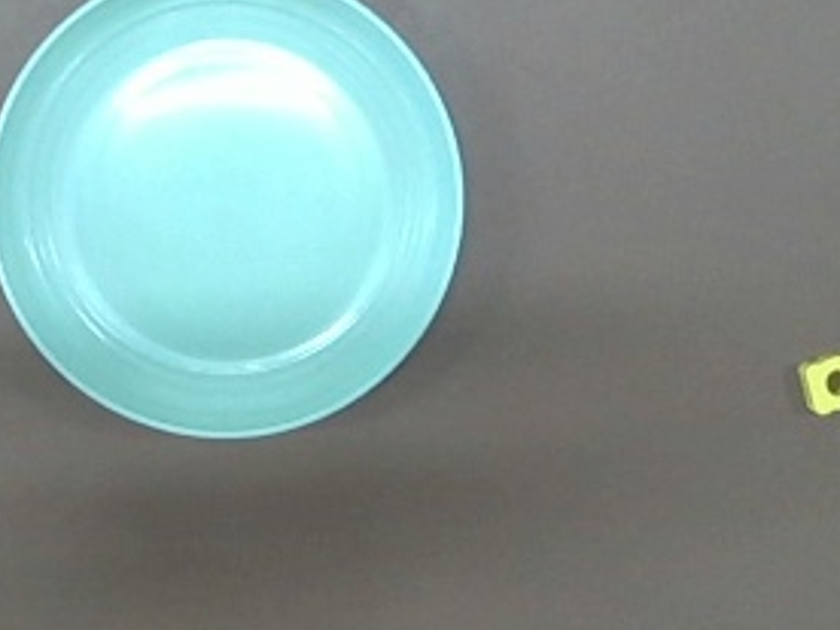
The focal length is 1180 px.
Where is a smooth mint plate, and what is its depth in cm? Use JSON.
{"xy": [229, 165], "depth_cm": 50.4}
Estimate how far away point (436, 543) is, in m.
0.53
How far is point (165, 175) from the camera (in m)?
0.50
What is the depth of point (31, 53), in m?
0.51
